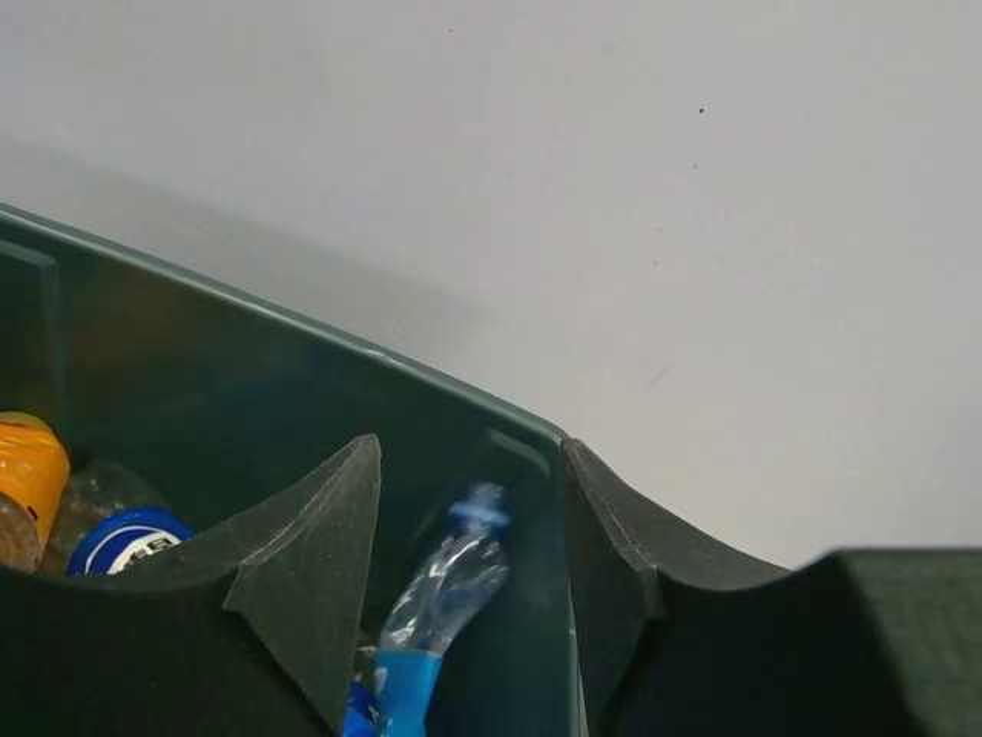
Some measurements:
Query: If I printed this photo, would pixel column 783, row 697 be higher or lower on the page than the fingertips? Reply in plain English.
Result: Pixel column 783, row 697 is lower in the photo.
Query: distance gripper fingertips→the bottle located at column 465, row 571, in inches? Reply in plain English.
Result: Straight-line range from the fingertips to the bottle located at column 465, row 571: 6.5 in.
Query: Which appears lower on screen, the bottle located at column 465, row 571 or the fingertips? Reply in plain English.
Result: In the image, the bottle located at column 465, row 571 appears lower than the fingertips.
